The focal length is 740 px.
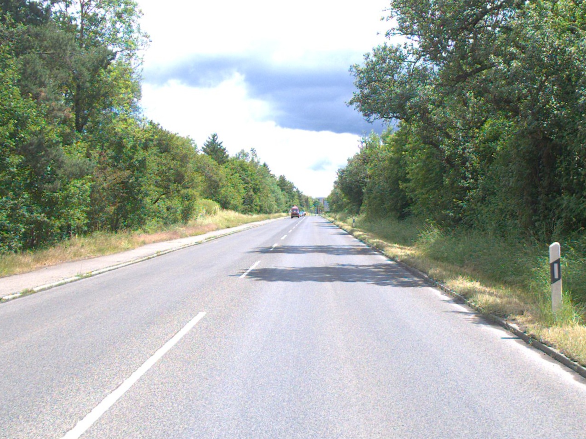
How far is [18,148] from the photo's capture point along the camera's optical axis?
67.1ft

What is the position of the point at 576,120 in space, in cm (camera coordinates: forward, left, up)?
(1556, -606, 203)

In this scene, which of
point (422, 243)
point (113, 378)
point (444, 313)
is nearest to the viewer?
point (113, 378)

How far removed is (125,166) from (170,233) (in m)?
5.83

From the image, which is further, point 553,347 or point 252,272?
point 252,272

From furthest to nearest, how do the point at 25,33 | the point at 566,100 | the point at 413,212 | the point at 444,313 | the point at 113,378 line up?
1. the point at 413,212
2. the point at 25,33
3. the point at 566,100
4. the point at 444,313
5. the point at 113,378

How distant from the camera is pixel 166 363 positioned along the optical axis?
755cm

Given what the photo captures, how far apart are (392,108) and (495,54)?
38.2ft

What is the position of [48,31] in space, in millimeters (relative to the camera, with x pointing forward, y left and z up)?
(23452, 7599, 5575)

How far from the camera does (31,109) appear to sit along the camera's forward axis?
20015 mm

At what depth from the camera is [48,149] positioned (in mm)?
24853

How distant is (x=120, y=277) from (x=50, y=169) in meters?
9.82

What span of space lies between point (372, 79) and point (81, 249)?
1327 centimetres

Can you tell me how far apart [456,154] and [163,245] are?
1470cm

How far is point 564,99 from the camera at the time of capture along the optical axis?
16503 millimetres

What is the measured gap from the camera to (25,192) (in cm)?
2751

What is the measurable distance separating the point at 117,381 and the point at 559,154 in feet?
51.4

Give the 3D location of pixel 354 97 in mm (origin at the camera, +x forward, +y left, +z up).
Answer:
(32716, -2738, 5173)

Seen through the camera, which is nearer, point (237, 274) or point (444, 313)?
point (444, 313)

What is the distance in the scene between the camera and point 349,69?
31.9 m

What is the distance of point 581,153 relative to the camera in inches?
619

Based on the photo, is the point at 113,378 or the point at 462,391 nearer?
the point at 462,391

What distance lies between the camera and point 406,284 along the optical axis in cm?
1577
